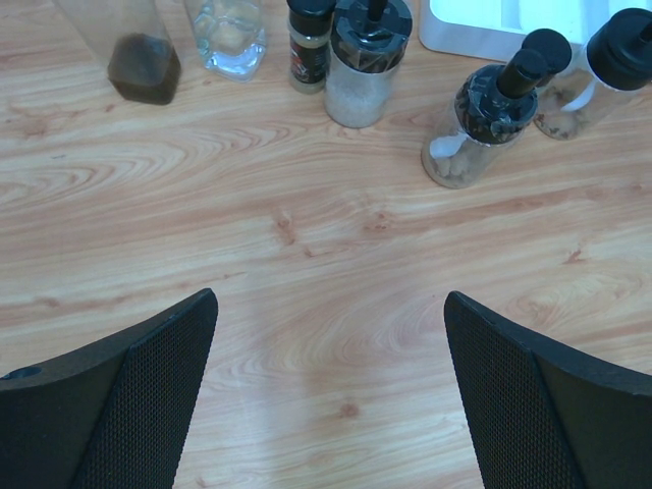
How long is a straight line from the fingertips to the white tray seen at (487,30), in millimetres?
=> 372
fingertips to the plastic-wrapped black cap seen at (311,15) under 400 millimetres? True or false?
=> True
